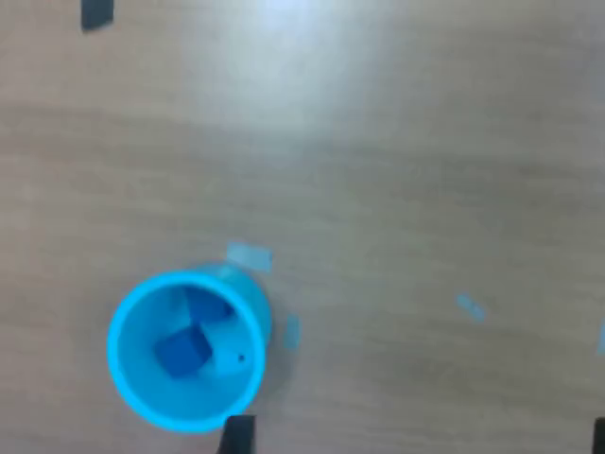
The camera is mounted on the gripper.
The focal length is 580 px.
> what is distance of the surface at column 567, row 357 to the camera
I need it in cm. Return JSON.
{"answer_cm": 40.3}
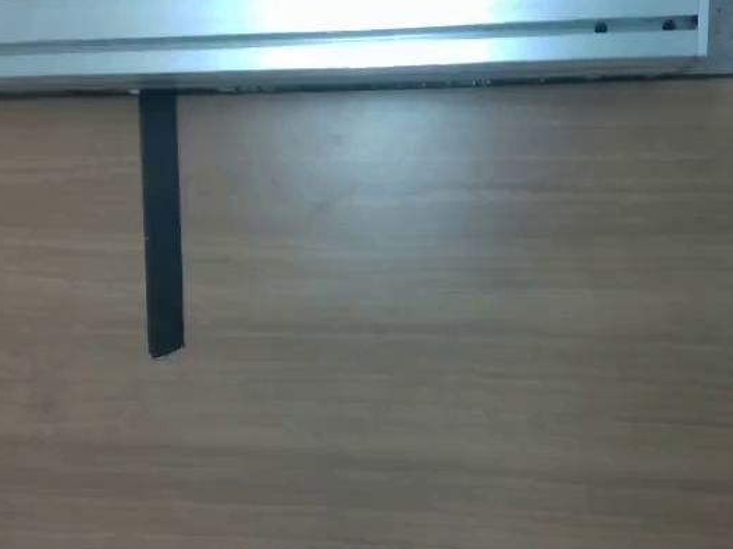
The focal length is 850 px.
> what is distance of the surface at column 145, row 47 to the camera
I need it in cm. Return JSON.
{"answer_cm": 44.4}
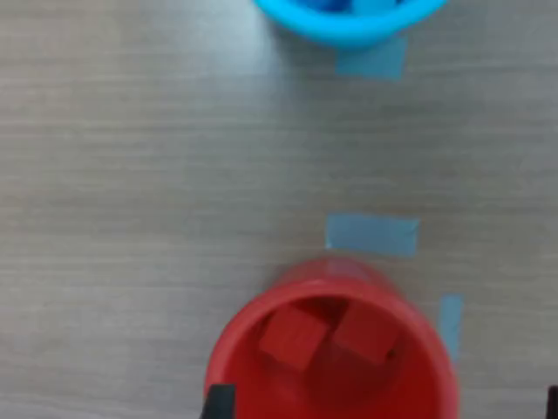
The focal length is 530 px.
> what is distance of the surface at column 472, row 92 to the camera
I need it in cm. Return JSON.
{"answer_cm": 24.8}
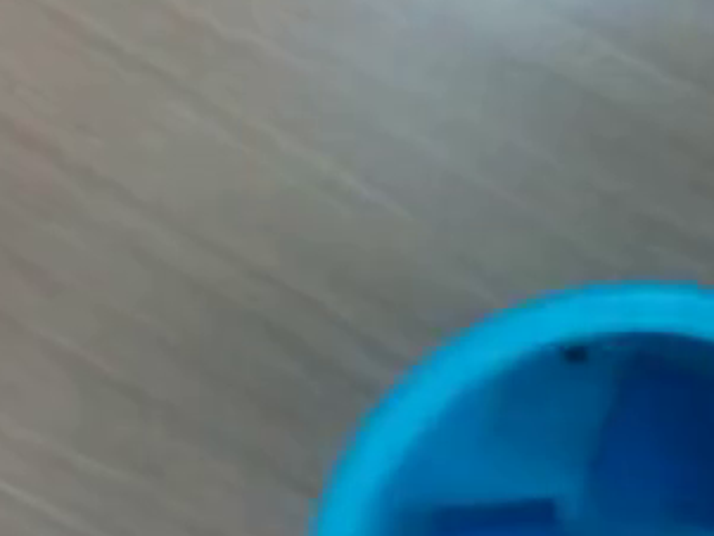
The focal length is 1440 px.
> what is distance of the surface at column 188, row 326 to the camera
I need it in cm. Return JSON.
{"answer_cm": 29.9}
